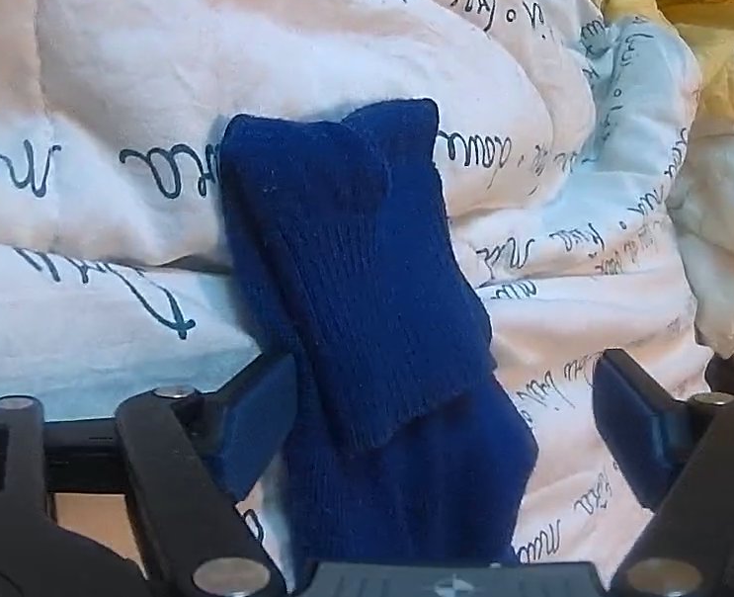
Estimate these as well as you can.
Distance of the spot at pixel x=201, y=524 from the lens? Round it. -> 8 centimeters
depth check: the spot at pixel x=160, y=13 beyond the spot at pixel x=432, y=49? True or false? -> False
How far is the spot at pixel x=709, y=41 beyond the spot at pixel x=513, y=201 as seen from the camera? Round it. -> 23 centimeters
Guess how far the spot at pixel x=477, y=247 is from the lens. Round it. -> 25 centimeters
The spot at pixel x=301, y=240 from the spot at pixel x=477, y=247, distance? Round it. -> 10 centimeters
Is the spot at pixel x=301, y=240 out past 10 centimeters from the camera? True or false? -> True
